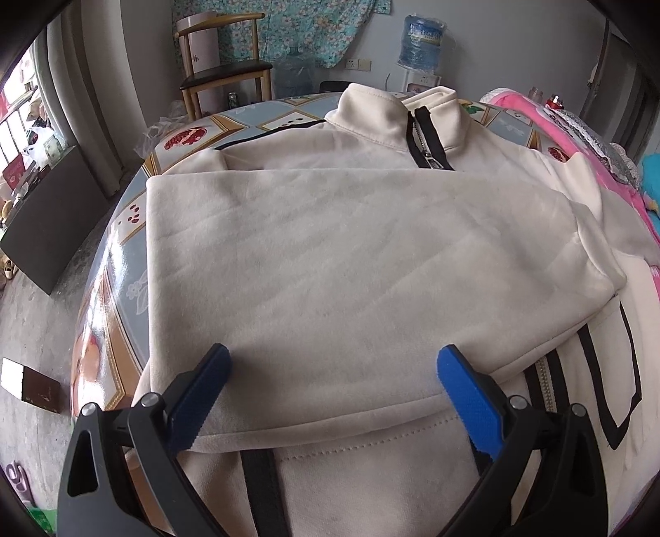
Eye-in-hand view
[request] Work out how much farther pixel <437, 242> lies from the camera than pixel <436, 367> does.
a) 43 millimeters b) 29 millimeters c) 62 millimeters d) 91 millimeters
[reply] a
[request] Work out how much farther pixel <293, 294> lies from the camera than pixel <278, 384> does. No need to be exact.
[reply] 25 millimeters
[request] Work out how much farther pixel <225, 93> lies from the camera than pixel <469, 274> does.
a) 2121 millimeters b) 1077 millimeters c) 4179 millimeters
[reply] b
[request] From this vantage point, how far off is pixel <292, 311>?
a) 271 millimeters b) 181 millimeters c) 121 millimeters d) 405 millimeters
[reply] c
[request] Can you measure pixel <292, 311> to pixel <293, 294>? No need to be exact.
[reply] 10 millimeters
